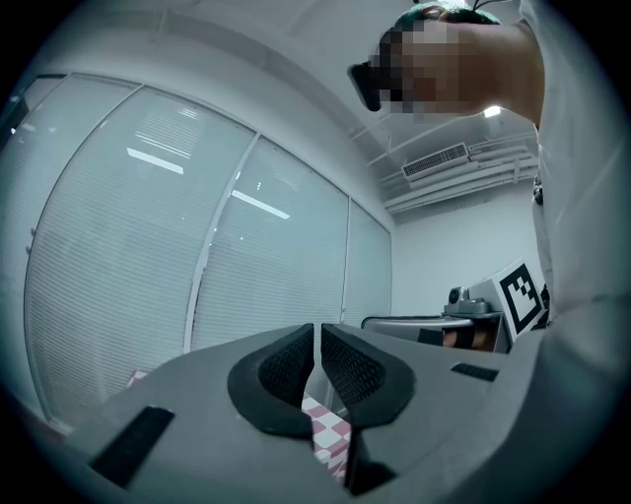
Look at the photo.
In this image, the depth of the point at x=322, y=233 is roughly 1.24m.
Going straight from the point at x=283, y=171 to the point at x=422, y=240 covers 2.16m.
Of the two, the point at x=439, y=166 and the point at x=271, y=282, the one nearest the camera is the point at x=271, y=282.
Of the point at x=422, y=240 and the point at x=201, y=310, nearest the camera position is the point at x=201, y=310.
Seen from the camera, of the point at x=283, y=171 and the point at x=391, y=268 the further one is the point at x=391, y=268.
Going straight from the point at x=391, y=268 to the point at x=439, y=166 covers 1.56m.
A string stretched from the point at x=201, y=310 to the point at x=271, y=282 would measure 0.42m.
